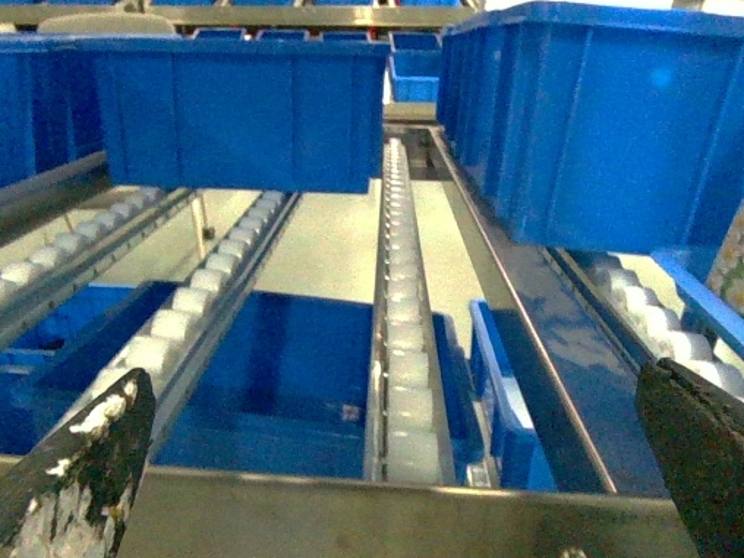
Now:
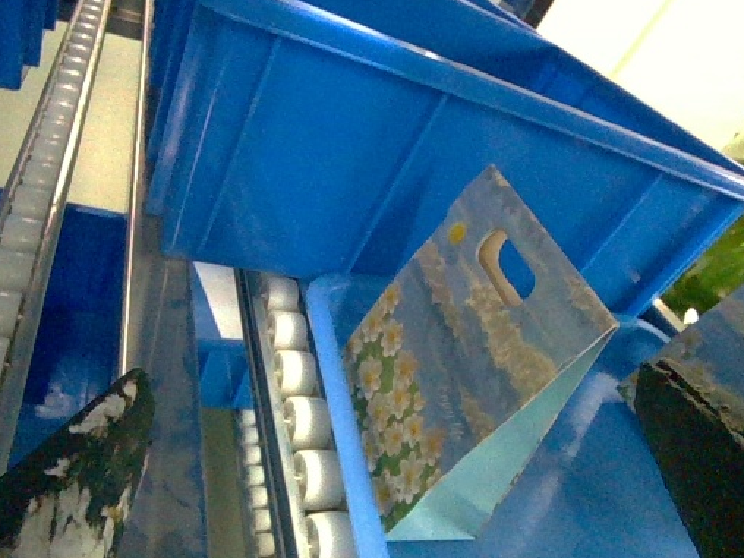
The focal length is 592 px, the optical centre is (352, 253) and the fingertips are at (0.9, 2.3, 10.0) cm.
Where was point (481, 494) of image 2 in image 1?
out of view
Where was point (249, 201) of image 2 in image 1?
[584, 176]
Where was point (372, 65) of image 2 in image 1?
[673, 30]
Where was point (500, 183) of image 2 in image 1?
out of view
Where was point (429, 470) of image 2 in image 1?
out of view
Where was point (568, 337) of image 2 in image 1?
out of view
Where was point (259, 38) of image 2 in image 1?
[574, 37]
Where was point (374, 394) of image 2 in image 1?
out of view
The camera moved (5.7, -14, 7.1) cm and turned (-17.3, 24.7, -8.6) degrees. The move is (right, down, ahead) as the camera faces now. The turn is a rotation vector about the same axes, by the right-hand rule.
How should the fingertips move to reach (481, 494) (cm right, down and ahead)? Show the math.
Match in image 1: out of view, so can't triangulate
Depth by eye ~ 27.8 cm
Right of the camera = (x - centre x) * depth / focal length = (481 - 352) * 27.8 / 592 = 6.1 cm
Down from the camera = (y - centre y) * depth / focal length = (494 - 253) * 27.8 / 592 = 11.3 cm
From the fingertips = (right, down, depth) - fingertips = (6.1, 11.3, 27.8) - (0.9, 2.3, 10.0) = (5.2, 9.0, 17.8) cm
Would the fingertips close on that exact spot? no
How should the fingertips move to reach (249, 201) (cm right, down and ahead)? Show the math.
Match in image 1: (584, 176)
Lens distortion: small
Corrected for the turn = (584, 176) rotated by (17.3, -24.7, 8.6) degrees = (347, 10)
Parallax in y = 10 - 201 = -191 px
Pixels from centre = 10 - 253 = -243 px
Depth = (focal length * move down - pixels from centre * move ahead) / parallax = (592 * (-14) - (-243) * 7.1) / (-191) = (-8288 - (-1725.3)) / (-191) = -6562.7 / (-191) = 34.4 cm
Right of the camera = (x - centre x) * depth / focal length = (249 - 352) * 34.4 / 592 = -6.0 cm
Down from the camera = (y - centre y) * depth / focal length = (201 - 253) * 34.4 / 592 = -3.0 cm
From the fingertips = (right, down, depth) - fingertips = (-6.0, -3.0, 34.4) - (0.9, 2.3, 10.0) = (-6.9, -5.3, 24.4) cm
Would the fingertips close on that exact spot? no
